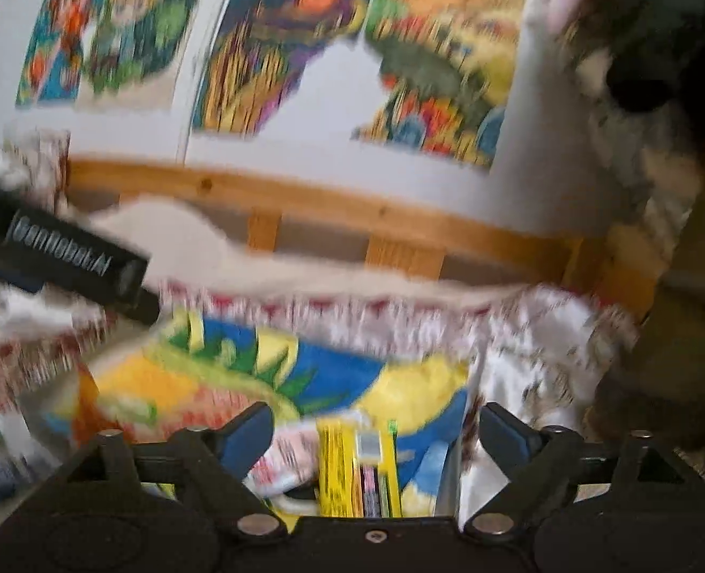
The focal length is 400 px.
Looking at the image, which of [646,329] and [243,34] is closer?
[646,329]

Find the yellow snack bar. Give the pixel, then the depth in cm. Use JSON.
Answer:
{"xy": [359, 474], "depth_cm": 22.6}

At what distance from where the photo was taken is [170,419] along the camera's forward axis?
266mm

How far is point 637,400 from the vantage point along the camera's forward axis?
0.224 metres

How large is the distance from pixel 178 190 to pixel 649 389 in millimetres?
644

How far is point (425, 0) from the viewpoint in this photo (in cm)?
53.0

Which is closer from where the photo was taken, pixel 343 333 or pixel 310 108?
pixel 343 333

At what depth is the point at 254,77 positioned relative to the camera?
1.921 ft

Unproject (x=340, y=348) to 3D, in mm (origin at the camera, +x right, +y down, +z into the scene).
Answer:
(-13, 64, 413)

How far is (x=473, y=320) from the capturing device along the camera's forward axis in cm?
48.2

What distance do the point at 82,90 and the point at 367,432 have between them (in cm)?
81.3

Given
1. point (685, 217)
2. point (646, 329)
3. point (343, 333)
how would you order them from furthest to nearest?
point (343, 333), point (685, 217), point (646, 329)

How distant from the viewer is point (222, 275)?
524mm

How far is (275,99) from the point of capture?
0.594m

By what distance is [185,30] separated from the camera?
1.848 ft

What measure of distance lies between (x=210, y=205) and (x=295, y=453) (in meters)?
0.433

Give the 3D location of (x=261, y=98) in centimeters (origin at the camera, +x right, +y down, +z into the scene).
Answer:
(-15.1, -30.7, 59.5)

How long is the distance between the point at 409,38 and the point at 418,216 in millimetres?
297
